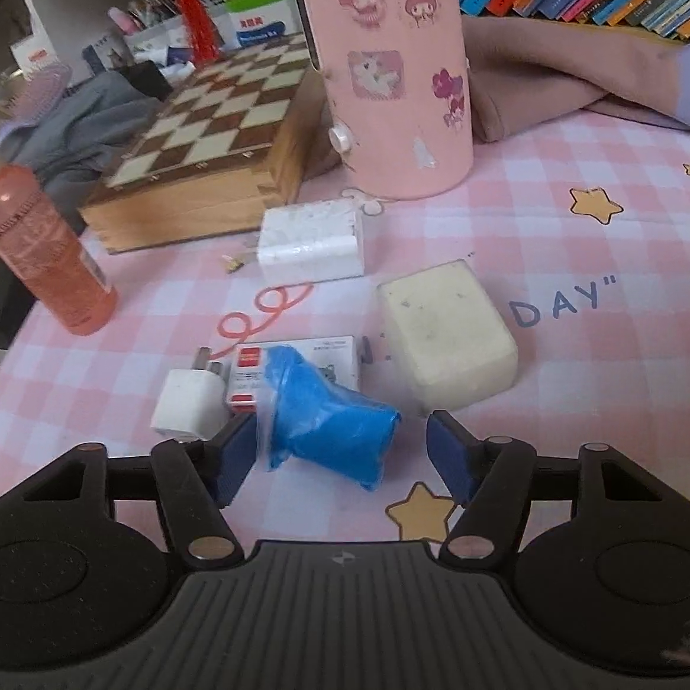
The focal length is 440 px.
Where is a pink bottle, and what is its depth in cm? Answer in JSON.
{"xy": [15, 215], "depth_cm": 17.9}
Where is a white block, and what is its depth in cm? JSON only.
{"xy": [451, 344], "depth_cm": 16.0}
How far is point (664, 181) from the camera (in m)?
0.230
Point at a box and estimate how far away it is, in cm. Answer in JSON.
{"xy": [333, 354], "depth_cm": 18.4}
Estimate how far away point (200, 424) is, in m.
0.168
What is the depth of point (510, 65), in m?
0.285
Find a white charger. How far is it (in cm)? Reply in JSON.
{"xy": [192, 410], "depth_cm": 16.9}
